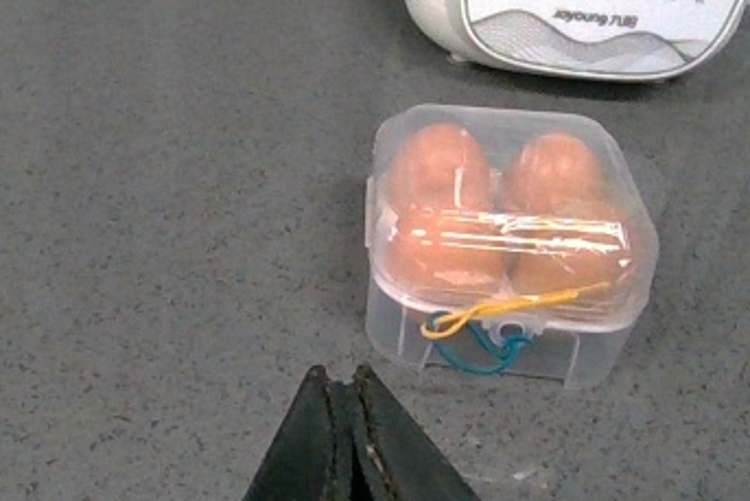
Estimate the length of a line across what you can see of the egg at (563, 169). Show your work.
Actual size ≈ 3.8 cm
Endpoints: (503, 185), (600, 160)
Size in pixels = √((600 - 503)² + (185 - 160)²) = 100 px
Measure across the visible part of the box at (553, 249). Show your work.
Actual size ≈ 9.9 cm
Endpoints: (366, 235), (656, 257)
Size in pixels = √((656 - 366)² + (257 - 235)²) = 291 px
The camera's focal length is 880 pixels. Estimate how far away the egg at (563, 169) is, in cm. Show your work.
Depth = focal length · actual size / size in pixels = 880 · 3.8 / 100 = 33.4 cm
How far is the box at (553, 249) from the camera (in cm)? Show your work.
Depth = focal length · actual size / size in pixels = 880 · 9.9 / 291 = 29.9 cm
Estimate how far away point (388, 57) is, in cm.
55.9
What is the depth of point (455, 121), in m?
0.368
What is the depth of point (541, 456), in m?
0.296
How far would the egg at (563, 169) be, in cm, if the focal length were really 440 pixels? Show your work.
Depth = focal length · actual size / size in pixels = 440 · 3.8 / 100 = 16.7 cm
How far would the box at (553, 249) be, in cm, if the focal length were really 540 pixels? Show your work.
Depth = focal length · actual size / size in pixels = 540 · 9.9 / 291 = 18.4 cm
